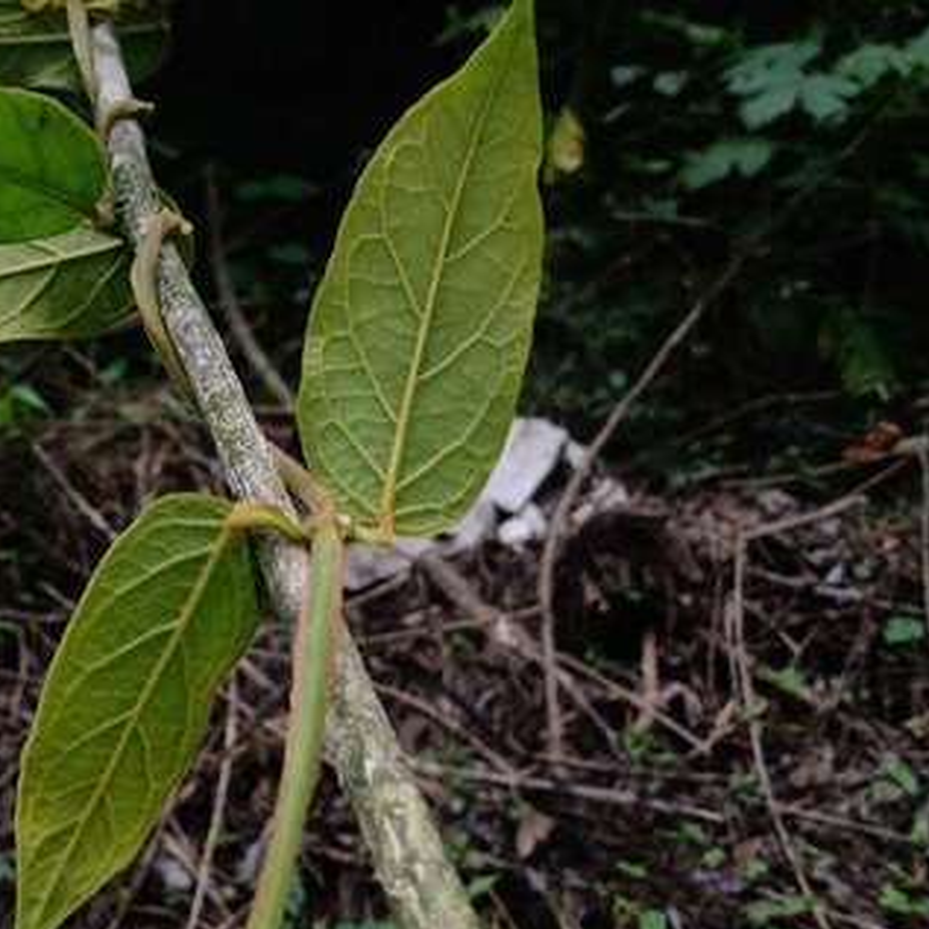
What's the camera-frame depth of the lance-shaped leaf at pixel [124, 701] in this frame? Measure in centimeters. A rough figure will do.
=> 36 cm
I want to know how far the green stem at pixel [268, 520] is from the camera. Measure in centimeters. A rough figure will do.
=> 35 cm
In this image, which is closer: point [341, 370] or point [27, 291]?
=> point [341, 370]
